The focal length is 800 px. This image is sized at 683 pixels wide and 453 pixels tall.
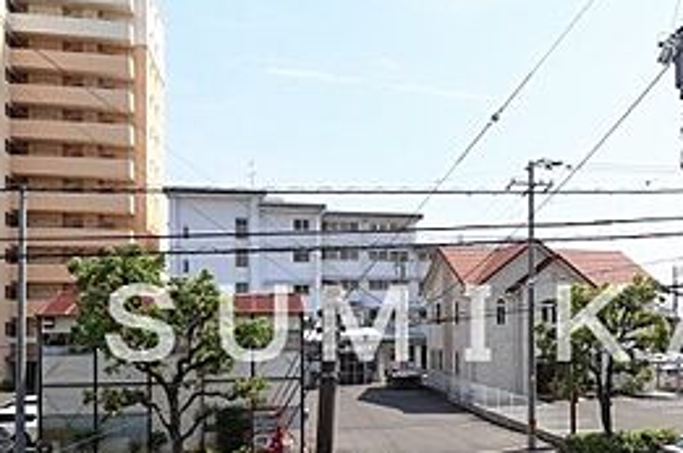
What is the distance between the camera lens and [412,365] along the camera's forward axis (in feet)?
130

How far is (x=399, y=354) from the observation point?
130 ft

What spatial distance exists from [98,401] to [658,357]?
12.6 m

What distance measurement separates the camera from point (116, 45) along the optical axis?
35585 millimetres

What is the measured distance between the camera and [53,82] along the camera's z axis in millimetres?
34660

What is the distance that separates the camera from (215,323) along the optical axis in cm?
1578

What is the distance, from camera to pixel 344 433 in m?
22.3

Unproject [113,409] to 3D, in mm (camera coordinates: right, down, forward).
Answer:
(-4763, 3946, 17326)

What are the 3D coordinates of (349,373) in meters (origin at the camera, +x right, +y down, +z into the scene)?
(0.43, 6.93, 37.17)

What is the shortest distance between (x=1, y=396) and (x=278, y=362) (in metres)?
15.8

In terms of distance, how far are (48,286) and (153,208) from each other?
692 cm

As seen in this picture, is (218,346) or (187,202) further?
(187,202)

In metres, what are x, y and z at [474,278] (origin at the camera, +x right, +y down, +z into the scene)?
(4.90, 1.96, 28.79)

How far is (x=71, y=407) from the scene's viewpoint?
1819cm

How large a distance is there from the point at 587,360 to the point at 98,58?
24826mm

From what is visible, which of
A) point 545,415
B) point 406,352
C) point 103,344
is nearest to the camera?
point 103,344

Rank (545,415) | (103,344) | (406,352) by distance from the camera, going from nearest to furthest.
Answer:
(103,344) → (545,415) → (406,352)

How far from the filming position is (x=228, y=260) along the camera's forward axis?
39.4m

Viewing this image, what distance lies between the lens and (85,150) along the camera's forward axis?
3481 centimetres

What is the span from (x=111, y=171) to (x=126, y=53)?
5.01 metres

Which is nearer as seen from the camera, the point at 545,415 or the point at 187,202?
the point at 545,415

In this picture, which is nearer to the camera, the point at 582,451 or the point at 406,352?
the point at 582,451

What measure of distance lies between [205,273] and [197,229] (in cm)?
2478
